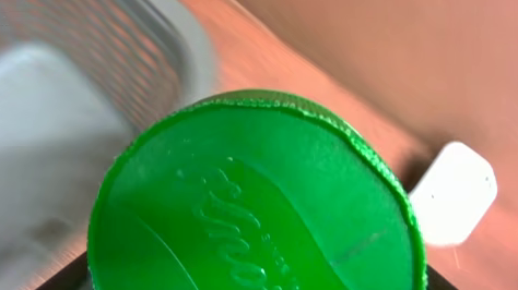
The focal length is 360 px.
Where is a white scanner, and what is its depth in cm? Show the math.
Pixel: (452, 193)
Endpoints: (422, 177), (481, 219)
Apparent size = √((481 - 422)² + (219 - 177)²) = 72 px
Real size ≈ 10.8 cm
Distance = focal length × real size / apparent size = 360 × 10.8 / 72 = 54.0 cm
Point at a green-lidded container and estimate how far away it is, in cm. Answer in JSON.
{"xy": [254, 221], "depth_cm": 6.4}
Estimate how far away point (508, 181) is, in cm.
56.9
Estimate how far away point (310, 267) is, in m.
0.064
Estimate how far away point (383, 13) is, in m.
0.480
